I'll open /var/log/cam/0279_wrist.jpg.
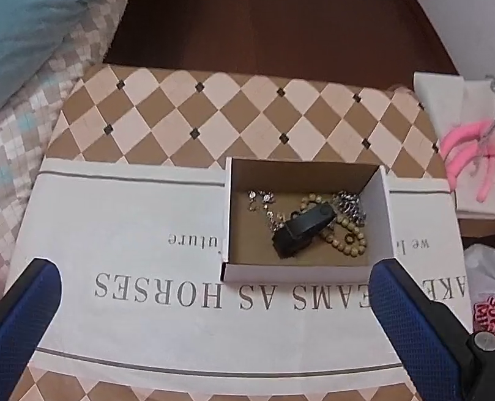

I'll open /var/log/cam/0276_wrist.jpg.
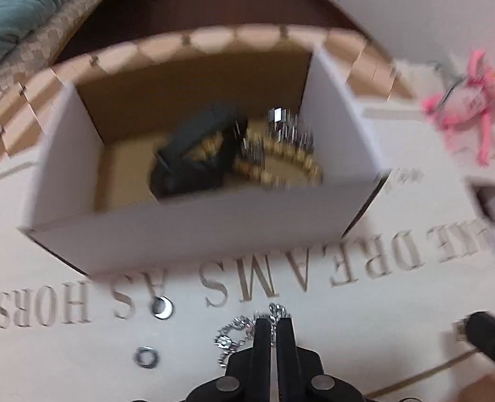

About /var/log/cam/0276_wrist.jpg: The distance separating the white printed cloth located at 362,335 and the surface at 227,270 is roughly 9.2cm.
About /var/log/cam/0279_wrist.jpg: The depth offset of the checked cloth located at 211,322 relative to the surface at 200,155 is -9.0cm.
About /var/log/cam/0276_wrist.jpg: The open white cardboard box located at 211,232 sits 14.5cm from the camera.
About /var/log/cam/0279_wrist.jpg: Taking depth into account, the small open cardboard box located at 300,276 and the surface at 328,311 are 6.1cm apart.
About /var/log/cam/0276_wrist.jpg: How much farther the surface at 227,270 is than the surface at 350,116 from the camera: 2.3cm.
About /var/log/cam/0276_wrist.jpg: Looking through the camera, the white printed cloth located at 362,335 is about 15.0cm away.
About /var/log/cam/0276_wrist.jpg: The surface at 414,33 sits 80.5cm from the camera.
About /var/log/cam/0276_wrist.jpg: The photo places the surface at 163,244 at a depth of 14.8cm.
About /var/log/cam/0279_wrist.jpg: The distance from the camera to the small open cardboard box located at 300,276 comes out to 38.7cm.
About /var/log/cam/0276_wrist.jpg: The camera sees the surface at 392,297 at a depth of 16.2cm.
